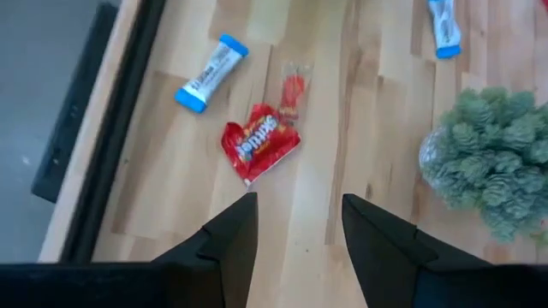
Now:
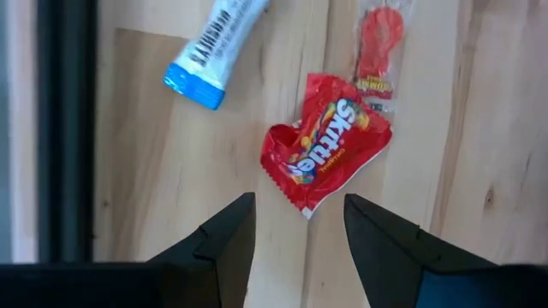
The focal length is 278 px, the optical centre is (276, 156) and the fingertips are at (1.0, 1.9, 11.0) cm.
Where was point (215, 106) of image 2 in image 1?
[200, 111]
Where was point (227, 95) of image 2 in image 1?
[207, 107]
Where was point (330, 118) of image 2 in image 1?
[261, 123]
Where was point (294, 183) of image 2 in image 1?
[240, 160]
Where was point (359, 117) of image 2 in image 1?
[278, 125]
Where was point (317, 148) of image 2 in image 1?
[253, 137]
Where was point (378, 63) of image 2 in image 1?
[291, 102]
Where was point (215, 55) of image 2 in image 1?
[203, 85]
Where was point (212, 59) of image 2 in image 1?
[202, 87]
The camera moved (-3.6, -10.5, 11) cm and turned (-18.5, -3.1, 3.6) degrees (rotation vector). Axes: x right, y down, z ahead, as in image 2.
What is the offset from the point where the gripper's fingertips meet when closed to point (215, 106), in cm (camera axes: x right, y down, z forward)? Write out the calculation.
Match in image 1: (200, 111)
Lens distortion: small
With the camera's turn undone = (200, 111) rotated by (18.5, 3.1, -3.6) degrees = (203, 17)
Disparity in y = 17 - 106 = -89 px
Pixels from centre = 17 - 156 = -139 px
Depth = (focal length * move down - pixels from centre * move ahead) / disparity = (278 * (-10.5) - (-139) * 11) / (-89) = (-2919 - (-1529)) / (-89) = -1390 / (-89) = 15.6 cm
Right of the camera = (x - centre x) * depth / focal length = (215 - 276) * 15.6 / 278 = -3.4 cm
Down from the camera = (y - centre y) * depth / focal length = (106 - 156) * 15.6 / 278 = -2.8 cm
Offset = (right, down, depth) - fingertips = (-3.4, -2.8, 15.6) - (1.0, 1.9, 11.0) = (-4.4, -4.7, 4.6) cm
Would closing now pinch that exact spot? no
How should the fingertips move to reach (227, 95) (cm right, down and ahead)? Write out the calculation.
Match in image 1: (207, 107)
Lens distortion: small
With the camera's turn undone = (207, 107) rotated by (18.5, 3.1, -3.6) degrees = (210, 11)
Disparity in y = 11 - 95 = -84 px
Pixels from centre = 11 - 156 = -145 px
Depth = (focal length * move down - pixels from centre * move ahead) / disparity = (278 * (-10.5) - (-145) * 11) / (-84) = (-2919 - (-1595)) / (-84) = -1324 / (-84) = 15.8 cm
Right of the camera = (x - centre x) * depth / focal length = (227 - 276) * 15.8 / 278 = -2.8 cm
Down from the camera = (y - centre y) * depth / focal length = (95 - 156) * 15.8 / 278 = -3.5 cm
Offset = (right, down, depth) - fingertips = (-2.8, -3.5, 15.8) - (1.0, 1.9, 11.0) = (-3.8, -5.4, 4.8) cm
Would closing now pinch that exact spot? no
